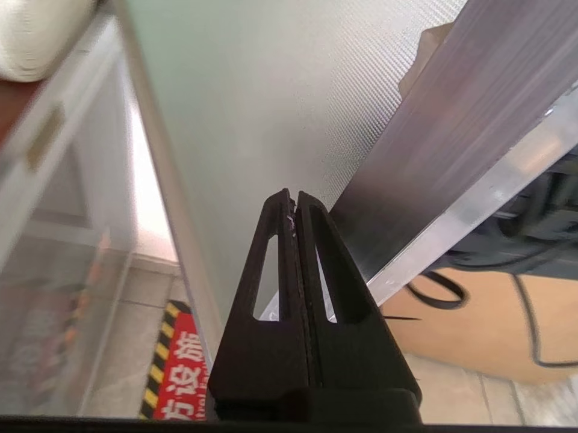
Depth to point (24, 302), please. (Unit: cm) 46.2 centimeters
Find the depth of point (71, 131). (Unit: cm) 51.9 centimeters
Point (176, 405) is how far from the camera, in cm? 104.8 centimeters
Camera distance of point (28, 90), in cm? 43.3 centimeters
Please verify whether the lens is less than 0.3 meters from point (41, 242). no
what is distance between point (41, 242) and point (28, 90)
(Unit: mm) 188 millimeters
